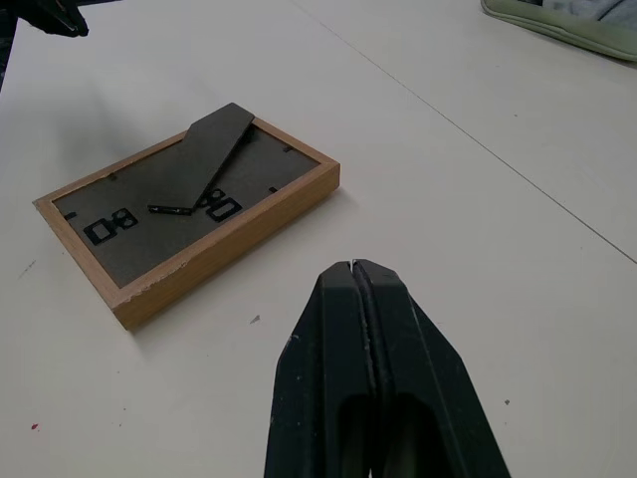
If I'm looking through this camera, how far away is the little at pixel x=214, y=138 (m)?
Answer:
0.281m
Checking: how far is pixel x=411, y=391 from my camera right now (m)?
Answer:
0.058m
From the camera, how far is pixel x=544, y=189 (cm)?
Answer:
28.7cm
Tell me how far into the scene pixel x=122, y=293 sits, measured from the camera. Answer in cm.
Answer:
19.1cm
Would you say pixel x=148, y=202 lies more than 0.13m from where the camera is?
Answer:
Yes
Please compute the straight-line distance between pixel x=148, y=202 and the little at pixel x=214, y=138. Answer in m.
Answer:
0.072m
